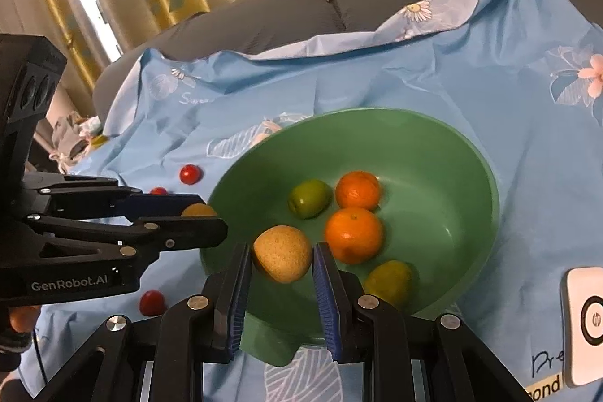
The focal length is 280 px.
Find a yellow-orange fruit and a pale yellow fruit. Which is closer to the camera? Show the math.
Yellow-orange fruit: at (199, 209), depth: about 16.5 cm
Pale yellow fruit: at (282, 253), depth: about 11.1 cm
Depths: 11.1 < 16.5
Closer to the camera: pale yellow fruit
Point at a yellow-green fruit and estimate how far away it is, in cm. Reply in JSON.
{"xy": [388, 282], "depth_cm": 15.7}
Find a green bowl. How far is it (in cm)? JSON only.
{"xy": [454, 158], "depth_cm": 18.0}
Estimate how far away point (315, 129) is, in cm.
25.6
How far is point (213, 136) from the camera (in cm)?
44.5
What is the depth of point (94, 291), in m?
0.079
